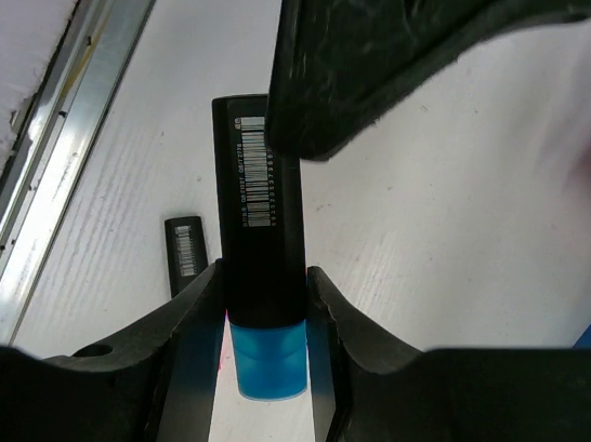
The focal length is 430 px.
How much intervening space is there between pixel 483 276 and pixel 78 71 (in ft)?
1.09

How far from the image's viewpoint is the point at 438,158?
32.7 centimetres

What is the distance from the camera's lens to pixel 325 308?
4.09 inches

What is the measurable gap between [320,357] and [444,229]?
0.25 meters

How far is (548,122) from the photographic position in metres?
0.35

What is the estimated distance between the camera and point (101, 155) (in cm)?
27.1

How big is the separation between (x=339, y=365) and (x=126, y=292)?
234mm

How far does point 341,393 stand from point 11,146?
0.27m

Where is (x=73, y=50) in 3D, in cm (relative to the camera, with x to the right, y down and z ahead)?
(-14.6, -11.2, 27.3)

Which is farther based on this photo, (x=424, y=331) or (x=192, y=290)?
(x=424, y=331)

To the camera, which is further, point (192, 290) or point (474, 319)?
point (474, 319)

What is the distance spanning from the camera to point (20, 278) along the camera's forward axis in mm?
265

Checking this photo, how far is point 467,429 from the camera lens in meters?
0.03

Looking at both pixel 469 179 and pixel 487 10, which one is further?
pixel 469 179

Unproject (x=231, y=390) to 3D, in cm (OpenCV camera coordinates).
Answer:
(-4.5, 12.0, 29.5)

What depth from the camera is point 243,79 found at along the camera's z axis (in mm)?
292

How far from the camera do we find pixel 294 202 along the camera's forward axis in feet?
0.43

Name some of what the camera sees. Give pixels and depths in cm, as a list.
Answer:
- blue-capped marker (261, 235): 13.0 cm
